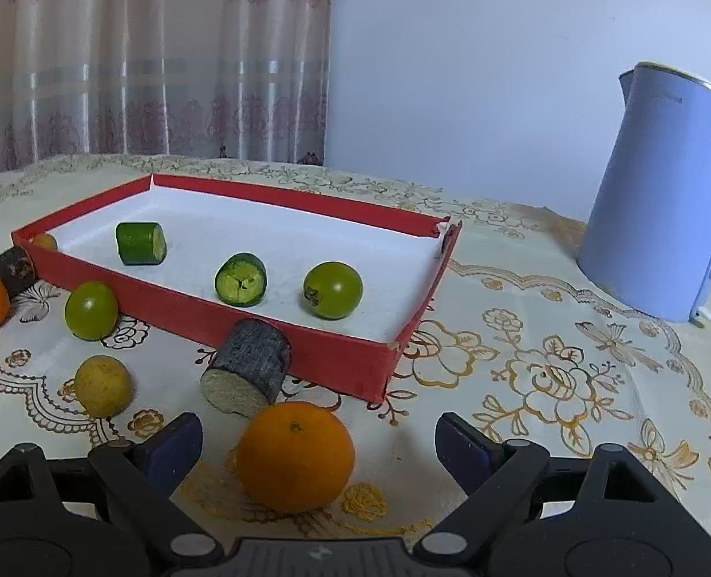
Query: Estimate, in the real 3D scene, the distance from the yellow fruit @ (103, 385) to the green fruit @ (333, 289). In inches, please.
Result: 5.4 in
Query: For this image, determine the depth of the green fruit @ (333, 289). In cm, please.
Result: 24.8 cm
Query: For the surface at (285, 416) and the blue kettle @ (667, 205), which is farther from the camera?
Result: the blue kettle @ (667, 205)
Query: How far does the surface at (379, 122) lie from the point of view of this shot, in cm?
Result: 116.1 cm
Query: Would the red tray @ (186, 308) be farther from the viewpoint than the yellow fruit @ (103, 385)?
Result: yes
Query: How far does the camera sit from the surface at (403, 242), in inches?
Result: 13.9 in
